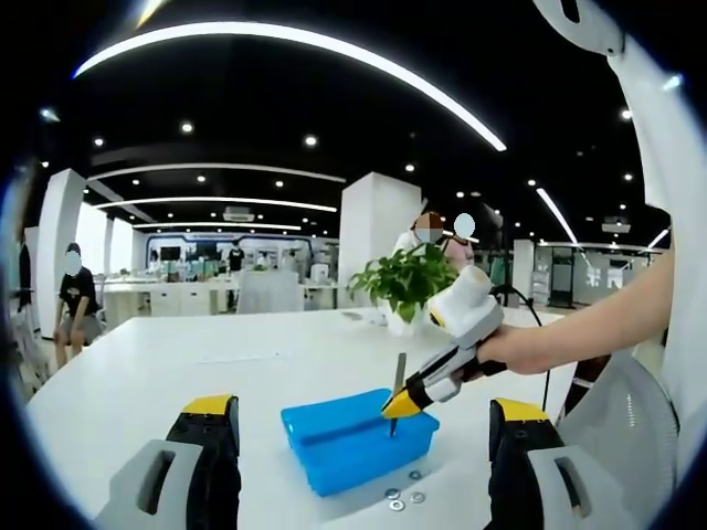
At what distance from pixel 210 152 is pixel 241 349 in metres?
3.269

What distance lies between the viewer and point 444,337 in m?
0.809

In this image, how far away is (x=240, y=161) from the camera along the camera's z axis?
2.741 metres

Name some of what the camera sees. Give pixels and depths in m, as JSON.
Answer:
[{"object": "container", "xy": [331, 435], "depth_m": 0.277}]

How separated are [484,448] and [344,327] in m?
0.733

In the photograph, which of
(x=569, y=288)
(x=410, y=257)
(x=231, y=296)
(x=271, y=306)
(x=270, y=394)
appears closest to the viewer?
(x=270, y=394)

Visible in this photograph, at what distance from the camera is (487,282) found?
0.740 ft

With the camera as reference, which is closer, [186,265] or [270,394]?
[270,394]

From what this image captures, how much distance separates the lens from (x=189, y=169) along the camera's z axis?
2596mm

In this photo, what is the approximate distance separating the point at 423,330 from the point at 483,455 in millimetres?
686

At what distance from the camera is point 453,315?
0.236m

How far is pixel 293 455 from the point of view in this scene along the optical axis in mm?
231

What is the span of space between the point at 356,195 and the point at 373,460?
12.044 feet

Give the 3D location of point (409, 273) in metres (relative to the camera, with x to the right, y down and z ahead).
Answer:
(0.132, -0.047, 0.736)

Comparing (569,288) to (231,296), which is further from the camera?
(569,288)

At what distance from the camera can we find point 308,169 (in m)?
3.259

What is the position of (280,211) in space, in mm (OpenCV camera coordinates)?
(-1949, -1706, 4746)

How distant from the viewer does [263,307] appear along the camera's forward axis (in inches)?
63.62
